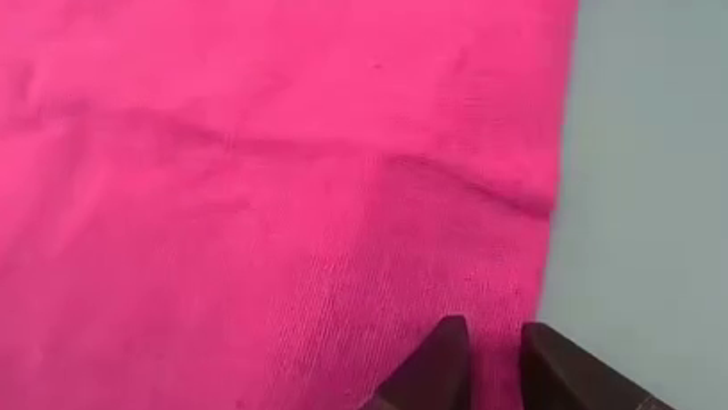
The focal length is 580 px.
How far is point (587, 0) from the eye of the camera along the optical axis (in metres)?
0.123

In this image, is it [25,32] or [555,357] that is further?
[25,32]

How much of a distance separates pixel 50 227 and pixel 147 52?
0.140 ft

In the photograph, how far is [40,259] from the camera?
12.5 centimetres

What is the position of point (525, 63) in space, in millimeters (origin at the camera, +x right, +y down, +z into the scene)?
(34, -30, 121)

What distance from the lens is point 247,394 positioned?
11.0cm

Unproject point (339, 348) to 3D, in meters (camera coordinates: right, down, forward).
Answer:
(-0.004, 0.028, 0.110)

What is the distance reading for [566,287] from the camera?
0.343 feet

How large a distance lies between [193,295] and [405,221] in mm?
44

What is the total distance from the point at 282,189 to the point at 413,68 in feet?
0.123

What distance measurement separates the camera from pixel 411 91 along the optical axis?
0.403 ft

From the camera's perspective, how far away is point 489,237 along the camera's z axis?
11.1 cm

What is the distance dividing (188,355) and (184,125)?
1.88 inches

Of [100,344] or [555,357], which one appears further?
[100,344]

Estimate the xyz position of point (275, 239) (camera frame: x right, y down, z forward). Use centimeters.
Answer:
(-1.7, 0.7, 11.8)

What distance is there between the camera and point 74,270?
12.3 cm

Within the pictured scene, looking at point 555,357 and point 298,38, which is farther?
point 298,38

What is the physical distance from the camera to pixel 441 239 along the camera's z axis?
0.113 meters

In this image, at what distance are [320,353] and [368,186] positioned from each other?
0.111 feet

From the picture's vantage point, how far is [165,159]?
12.8 cm

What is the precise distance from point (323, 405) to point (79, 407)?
4.7cm
